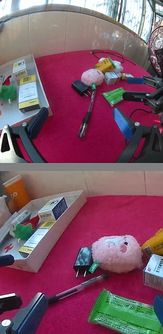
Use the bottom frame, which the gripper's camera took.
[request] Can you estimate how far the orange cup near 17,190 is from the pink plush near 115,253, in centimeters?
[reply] About 51.1 centimeters.
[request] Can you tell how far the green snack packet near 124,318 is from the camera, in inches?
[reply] I'd estimate 5.7 inches.
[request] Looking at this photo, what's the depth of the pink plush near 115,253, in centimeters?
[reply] Maybe 18.2 centimeters.
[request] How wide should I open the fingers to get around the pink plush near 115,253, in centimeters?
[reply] 7.0 centimeters or so.
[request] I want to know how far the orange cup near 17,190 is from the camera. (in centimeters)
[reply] Its depth is about 43.5 centimeters.
